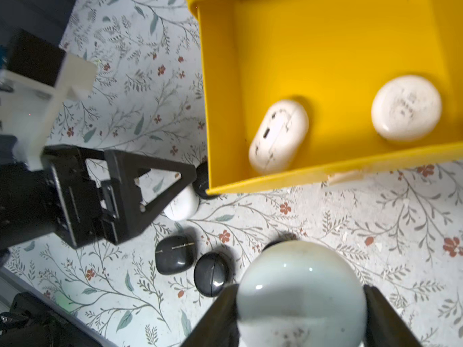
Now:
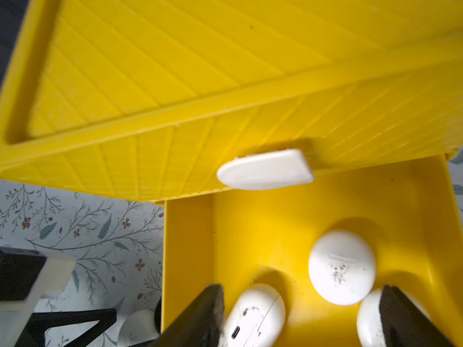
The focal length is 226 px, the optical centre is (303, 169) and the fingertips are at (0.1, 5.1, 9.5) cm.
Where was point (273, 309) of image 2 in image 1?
[298, 111]
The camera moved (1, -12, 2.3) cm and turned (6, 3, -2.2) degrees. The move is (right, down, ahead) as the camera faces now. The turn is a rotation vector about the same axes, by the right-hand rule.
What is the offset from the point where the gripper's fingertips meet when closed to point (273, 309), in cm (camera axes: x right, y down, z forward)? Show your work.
In image 1: (298, 111)
Lens distortion: small, but non-square pixels can throw off triangulation
Estimated depth ≈ 16.6 cm
Right of the camera ≈ -2.2 cm
Down from the camera ≈ 9.6 cm
From the fingertips = (right, down, depth) − fingertips = (-2.2, 9.6, 16.6) − (0.1, 5.1, 9.5) = (-2.3, 4.5, 7.1) cm
Would closing now pinch that exact spot? no
